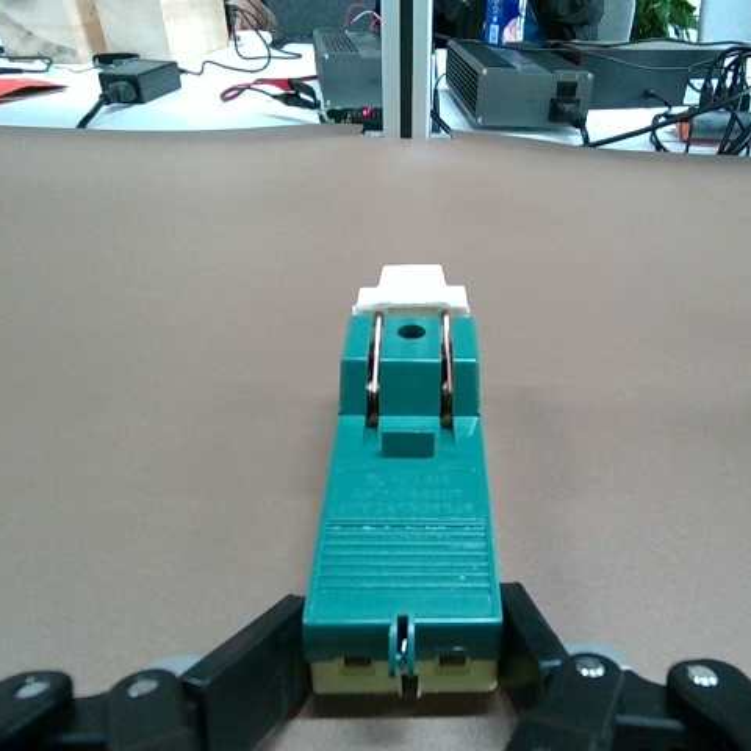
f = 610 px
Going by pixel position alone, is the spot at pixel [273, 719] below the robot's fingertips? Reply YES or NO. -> YES.
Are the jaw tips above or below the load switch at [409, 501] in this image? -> Below.
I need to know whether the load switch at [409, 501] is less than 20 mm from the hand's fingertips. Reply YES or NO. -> NO.
